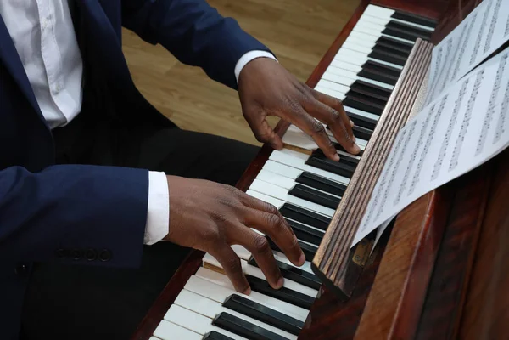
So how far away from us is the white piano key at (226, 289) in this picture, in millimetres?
~1029 mm.
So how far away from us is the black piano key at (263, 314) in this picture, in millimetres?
~1003 mm.
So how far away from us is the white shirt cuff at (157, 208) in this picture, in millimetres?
~1014 mm.
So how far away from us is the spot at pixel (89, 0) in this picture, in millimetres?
~1195 mm.
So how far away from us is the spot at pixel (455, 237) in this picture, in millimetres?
~909 mm.
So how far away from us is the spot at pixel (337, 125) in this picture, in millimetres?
~1192 mm.
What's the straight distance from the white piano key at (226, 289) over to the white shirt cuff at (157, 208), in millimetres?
~120 mm.
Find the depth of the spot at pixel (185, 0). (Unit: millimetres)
~1346 mm.
